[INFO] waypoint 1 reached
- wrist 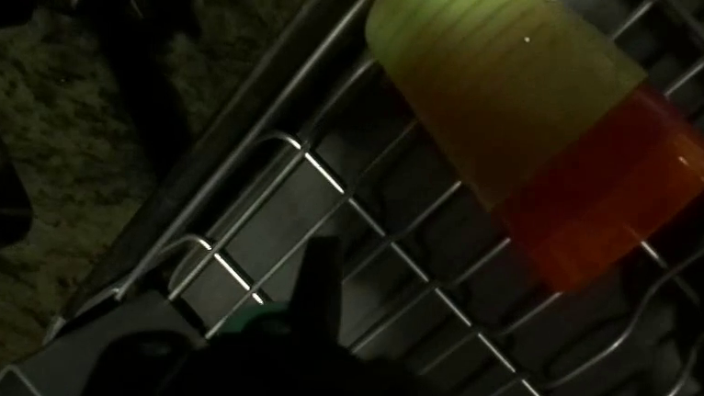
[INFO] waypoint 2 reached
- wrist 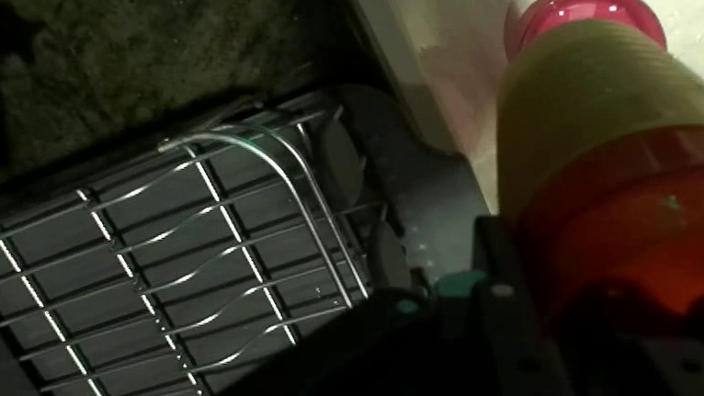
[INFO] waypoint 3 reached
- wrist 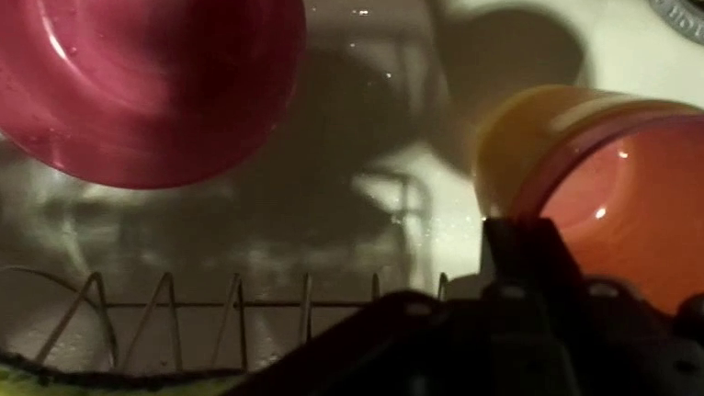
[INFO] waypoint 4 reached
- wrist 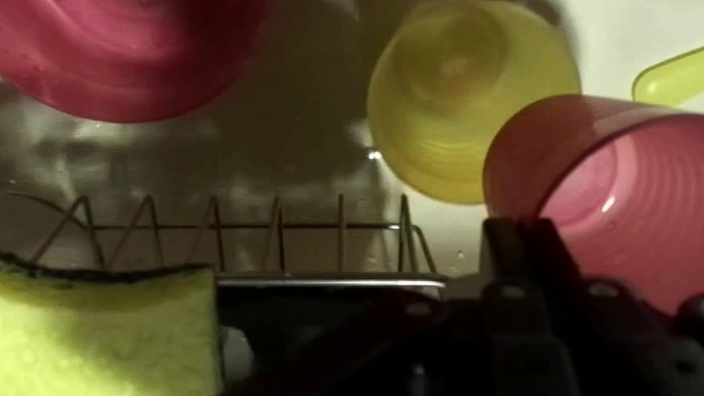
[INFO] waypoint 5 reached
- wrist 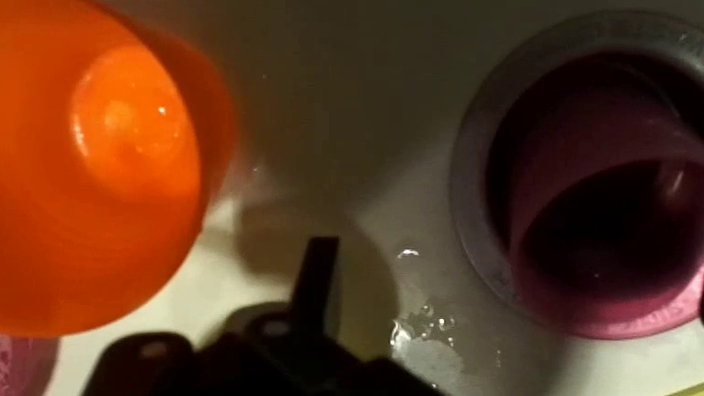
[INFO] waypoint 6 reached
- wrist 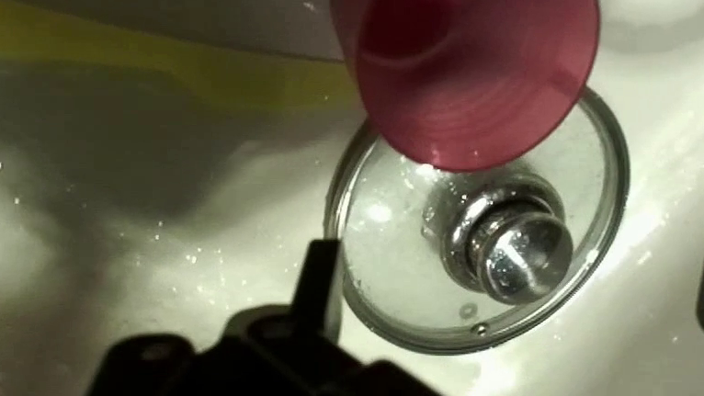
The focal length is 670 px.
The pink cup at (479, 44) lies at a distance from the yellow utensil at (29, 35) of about 0.157 m.
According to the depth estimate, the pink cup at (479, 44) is 0.248 m from the camera.
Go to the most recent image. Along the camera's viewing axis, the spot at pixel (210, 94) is 0.263 m out.
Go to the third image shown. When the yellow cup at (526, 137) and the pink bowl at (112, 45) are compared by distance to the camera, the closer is the yellow cup.
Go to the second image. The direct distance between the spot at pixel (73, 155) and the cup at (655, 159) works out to 0.464 m.
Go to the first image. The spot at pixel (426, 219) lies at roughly 0.331 m from the camera.
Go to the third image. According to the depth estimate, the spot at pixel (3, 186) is 0.286 m from the camera.
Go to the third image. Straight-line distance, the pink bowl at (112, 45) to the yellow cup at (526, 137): 0.174 m.
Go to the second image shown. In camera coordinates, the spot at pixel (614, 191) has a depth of 0.132 m.
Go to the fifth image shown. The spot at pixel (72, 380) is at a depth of 0.243 m.
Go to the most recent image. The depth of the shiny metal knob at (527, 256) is 0.288 m.
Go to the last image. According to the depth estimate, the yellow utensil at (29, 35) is 0.236 m from the camera.
